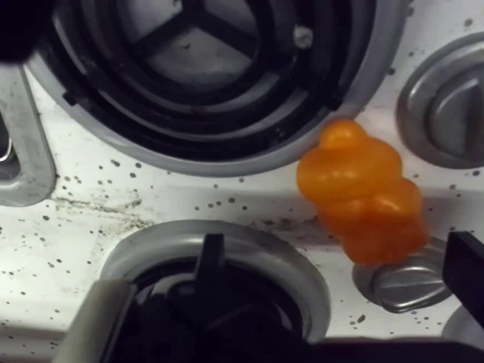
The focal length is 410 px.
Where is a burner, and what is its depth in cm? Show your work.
Position in the image: (206, 82)
Edge pixels: (45, 88), (376, 88)
Size in the image = 376 - 45 = 331 px
Actual size: about 12.3 cm
Distance from the camera = focal length * actual size / size in the image = 410 * 12.3 / 331 = 15.2 cm
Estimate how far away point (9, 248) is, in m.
0.234
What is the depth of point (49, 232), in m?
0.222
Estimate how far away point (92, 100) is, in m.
0.152
